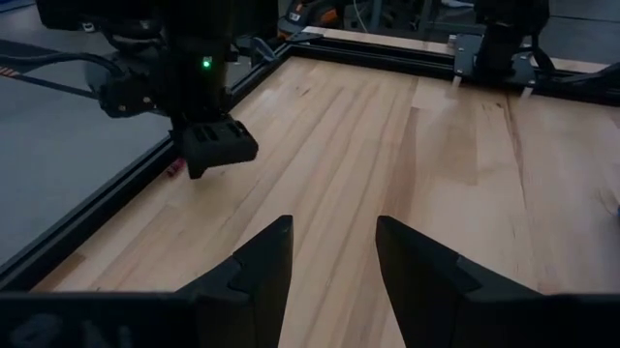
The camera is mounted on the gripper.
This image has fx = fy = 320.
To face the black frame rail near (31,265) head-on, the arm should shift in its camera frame down.
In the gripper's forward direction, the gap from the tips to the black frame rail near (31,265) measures 114 millimeters.
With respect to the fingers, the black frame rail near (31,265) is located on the left.
